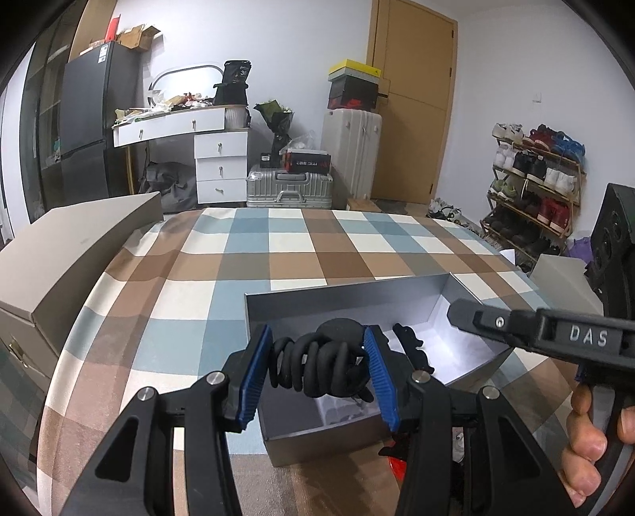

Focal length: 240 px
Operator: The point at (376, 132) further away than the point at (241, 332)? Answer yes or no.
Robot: Yes.
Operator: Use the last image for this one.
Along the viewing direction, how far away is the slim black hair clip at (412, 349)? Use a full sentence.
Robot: Looking through the camera, the slim black hair clip at (412, 349) is about 0.189 metres away.
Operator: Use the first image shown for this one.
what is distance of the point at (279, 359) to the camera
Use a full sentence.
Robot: The picture puts the point at (279, 359) at a depth of 0.106 metres.
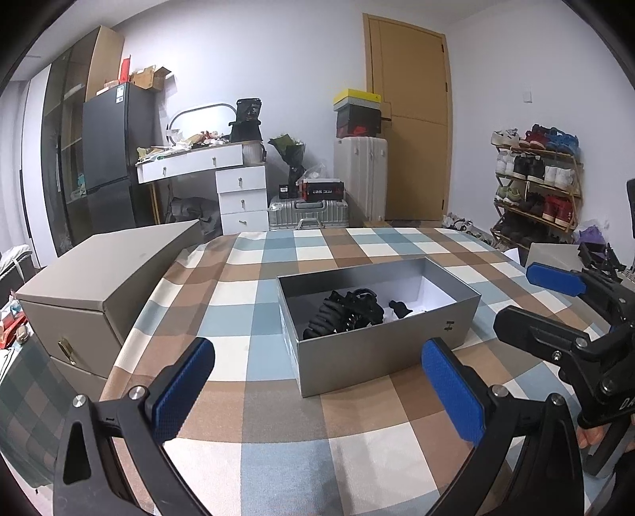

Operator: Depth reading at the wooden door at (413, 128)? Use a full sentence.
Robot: The estimated depth of the wooden door at (413, 128) from the camera is 1.863 metres.
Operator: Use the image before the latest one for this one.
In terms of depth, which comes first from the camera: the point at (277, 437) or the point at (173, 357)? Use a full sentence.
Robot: Comparing the point at (277, 437) with the point at (173, 357), the nearer to the camera is the point at (277, 437).
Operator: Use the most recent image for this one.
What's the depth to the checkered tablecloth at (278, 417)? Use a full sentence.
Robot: The checkered tablecloth at (278, 417) lies at roughly 0.166 metres from the camera.
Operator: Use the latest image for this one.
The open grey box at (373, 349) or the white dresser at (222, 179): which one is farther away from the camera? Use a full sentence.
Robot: Of the open grey box at (373, 349) and the white dresser at (222, 179), the one farther from the camera is the white dresser.
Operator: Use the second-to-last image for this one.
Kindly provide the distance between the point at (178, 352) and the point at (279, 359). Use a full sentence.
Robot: The distance separating the point at (178, 352) and the point at (279, 359) is roughly 0.128 metres.
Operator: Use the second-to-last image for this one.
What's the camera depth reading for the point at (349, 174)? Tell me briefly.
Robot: The point at (349, 174) sits 1.475 metres from the camera.
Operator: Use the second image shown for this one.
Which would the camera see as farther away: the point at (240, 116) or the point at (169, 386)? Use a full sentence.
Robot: Of the point at (240, 116) and the point at (169, 386), the one farther from the camera is the point at (240, 116).
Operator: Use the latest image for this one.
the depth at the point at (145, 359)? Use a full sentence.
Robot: The z-distance from the camera to the point at (145, 359) is 0.204 metres.
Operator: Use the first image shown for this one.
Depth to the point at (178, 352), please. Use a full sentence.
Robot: Relative to the camera, the point at (178, 352) sits at a depth of 0.177 metres.
